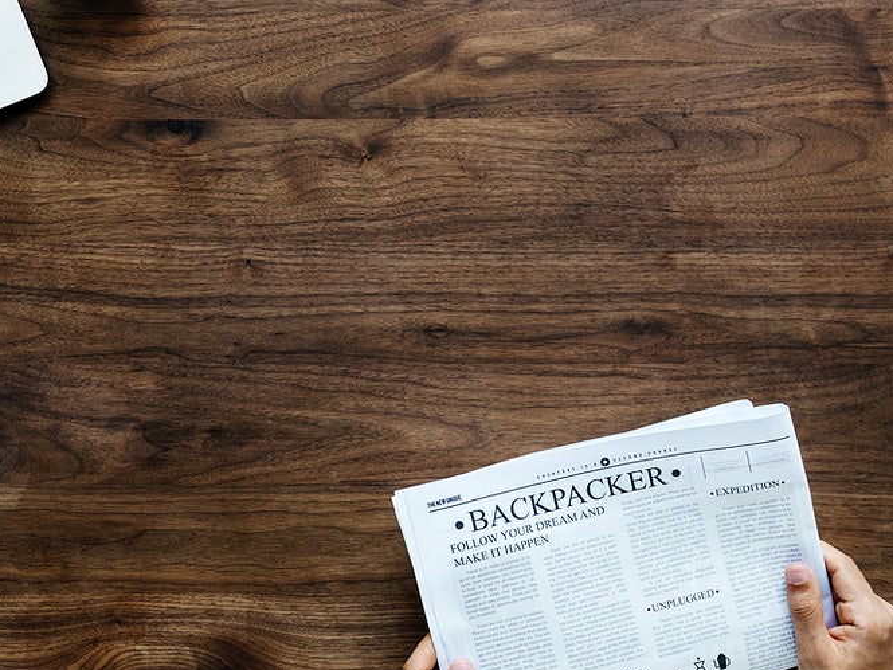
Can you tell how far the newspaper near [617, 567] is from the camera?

about 1.080m

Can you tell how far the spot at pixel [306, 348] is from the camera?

about 1.109m

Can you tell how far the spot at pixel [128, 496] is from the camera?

about 1.108m

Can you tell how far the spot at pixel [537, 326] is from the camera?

about 1.106m

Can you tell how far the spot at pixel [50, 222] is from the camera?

about 1.117m

